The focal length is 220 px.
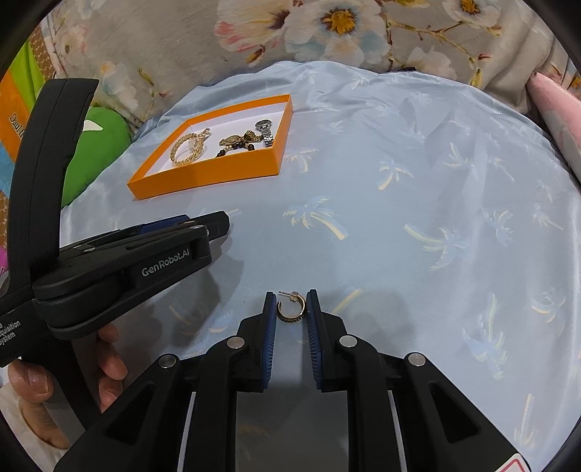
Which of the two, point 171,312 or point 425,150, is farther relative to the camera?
point 425,150

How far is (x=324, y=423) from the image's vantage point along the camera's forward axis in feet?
0.27

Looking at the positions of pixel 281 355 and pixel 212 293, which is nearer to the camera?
pixel 281 355

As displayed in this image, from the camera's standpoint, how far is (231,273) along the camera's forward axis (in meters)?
0.15

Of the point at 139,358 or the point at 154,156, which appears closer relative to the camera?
the point at 139,358

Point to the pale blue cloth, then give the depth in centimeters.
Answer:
[417, 189], 17.2 centimeters

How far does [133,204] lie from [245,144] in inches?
7.05

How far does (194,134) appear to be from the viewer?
0.962ft

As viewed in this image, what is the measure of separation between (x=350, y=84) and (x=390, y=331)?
386 mm

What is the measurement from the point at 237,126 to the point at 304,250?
291 millimetres

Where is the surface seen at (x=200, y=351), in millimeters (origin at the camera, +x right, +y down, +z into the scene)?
(-55, 65, 117)

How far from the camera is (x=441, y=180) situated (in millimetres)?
171

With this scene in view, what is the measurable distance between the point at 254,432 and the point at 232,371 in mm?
57

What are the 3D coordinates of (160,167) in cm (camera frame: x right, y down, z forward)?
(-20.8, -12.1, 29.7)

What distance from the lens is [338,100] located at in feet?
1.02

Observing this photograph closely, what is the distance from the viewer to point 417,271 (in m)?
0.13

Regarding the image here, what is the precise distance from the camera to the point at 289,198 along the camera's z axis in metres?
0.19

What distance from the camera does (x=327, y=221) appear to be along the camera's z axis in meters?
0.17
